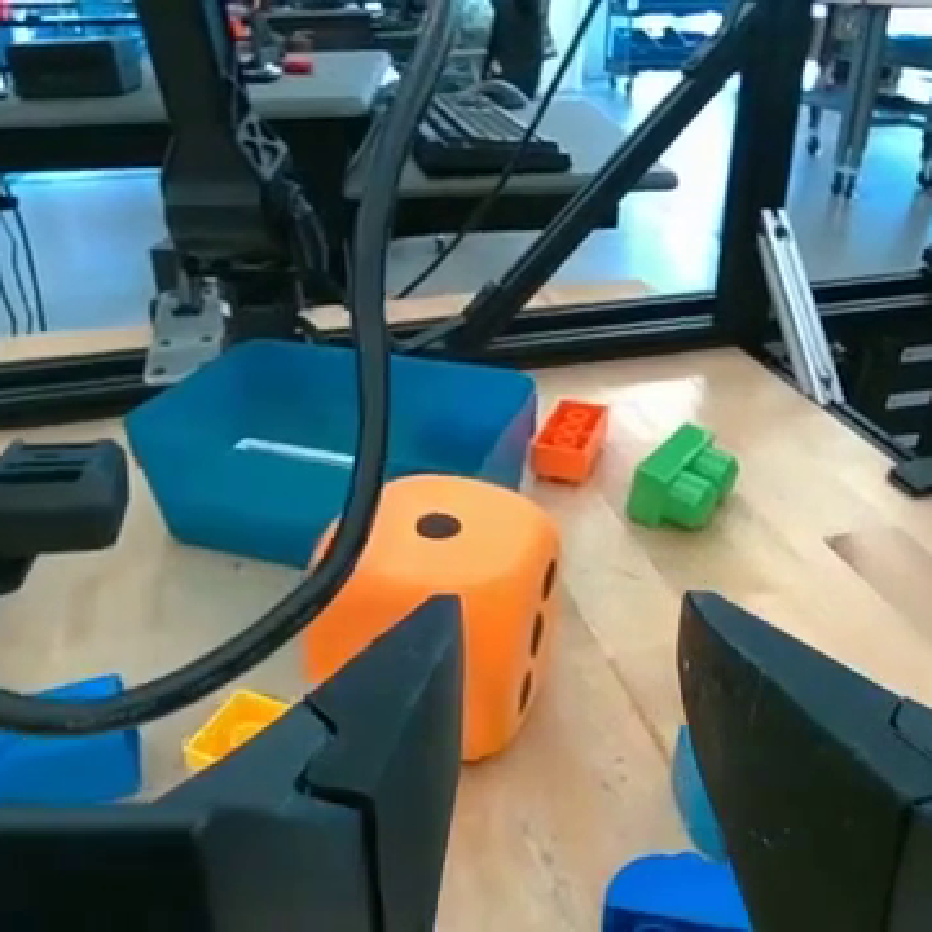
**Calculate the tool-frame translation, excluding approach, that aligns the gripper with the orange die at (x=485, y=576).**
left 1.1 centimetres; down 7.1 centimetres

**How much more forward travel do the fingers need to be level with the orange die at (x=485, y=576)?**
about 15.4 centimetres

